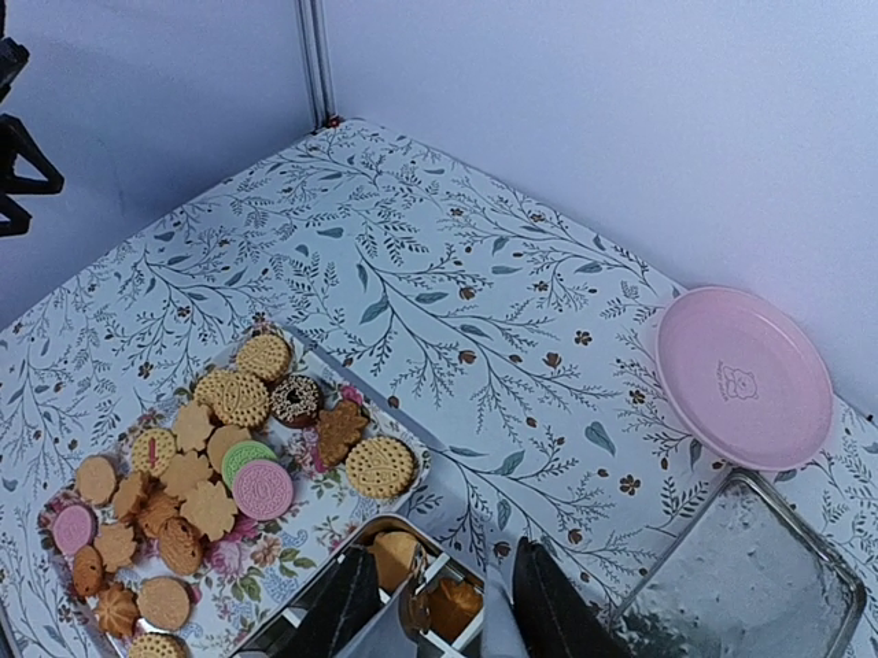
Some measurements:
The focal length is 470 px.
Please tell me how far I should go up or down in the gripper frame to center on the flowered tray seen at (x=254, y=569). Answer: Down: 18.4 centimeters
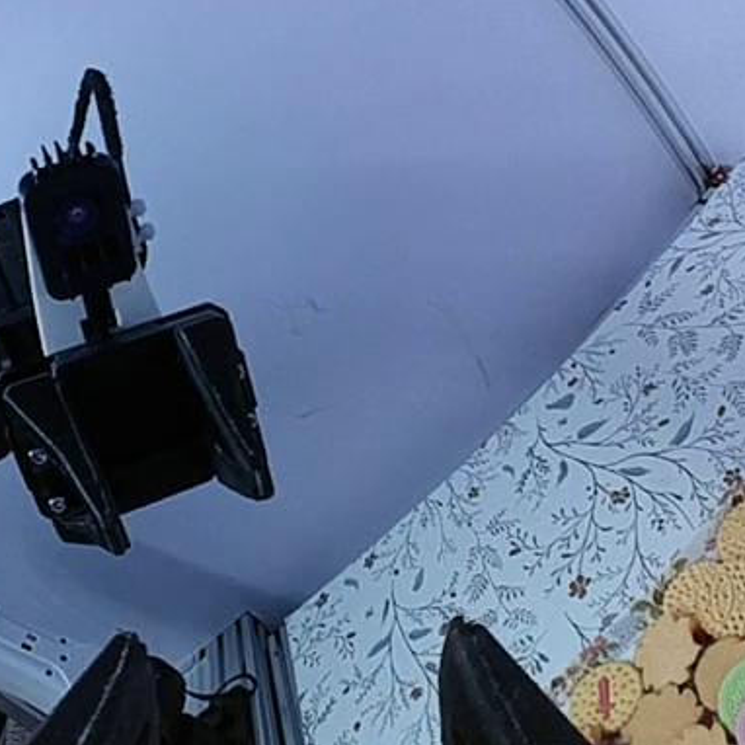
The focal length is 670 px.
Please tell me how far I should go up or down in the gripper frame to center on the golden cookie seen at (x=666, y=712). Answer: Down: 20.3 centimeters
